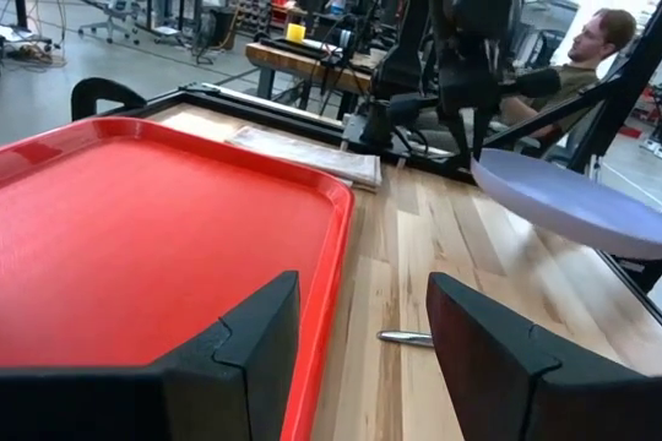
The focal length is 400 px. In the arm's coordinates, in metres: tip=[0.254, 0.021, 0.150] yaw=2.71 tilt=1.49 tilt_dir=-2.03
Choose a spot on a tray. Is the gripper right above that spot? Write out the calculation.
Tray: at (123, 222)
Going straight down, the gripper lands: below the image
Offset right in the image ≈ -0.182 m
Offset up in the image ≈ 0.250 m
Image right, in the arm's axes = (cos(yaw), sin(yaw)) = (cos(2.71), sin(2.71)) = (-0.908, 0.418)
Image up, in the arm's axes = (-sin(yaw), cos(yaw)) = (-0.418, -0.908)
Move = offset right × image right + offset up × image up = -0.182 × (-0.908, 0.418) + 0.250 × (-0.418, -0.908) = (0.061, -0.303) m
Target = tip + move = (0.254, 0.021) + (0.061, -0.303) = (0.315, -0.282) m
Distance to move = √(0.061² + (-0.303)²) = 0.309 m
Lined up (within 0.02 m)? 0.309 ≥ 0.02, so no
